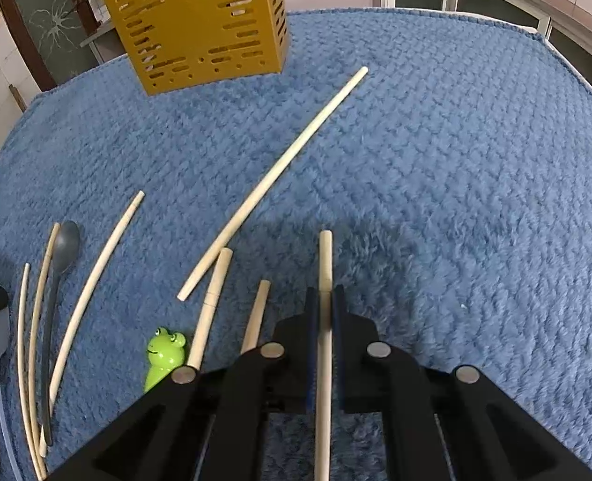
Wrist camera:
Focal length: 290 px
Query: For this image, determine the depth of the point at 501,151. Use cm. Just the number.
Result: 15.2
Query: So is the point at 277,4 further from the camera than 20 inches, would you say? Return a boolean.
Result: False
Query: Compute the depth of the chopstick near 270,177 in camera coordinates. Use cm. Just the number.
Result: 16.2
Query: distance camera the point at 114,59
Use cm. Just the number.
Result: 36.2
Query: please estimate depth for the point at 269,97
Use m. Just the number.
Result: 0.208
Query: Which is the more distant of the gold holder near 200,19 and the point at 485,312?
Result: gold holder near 200,19
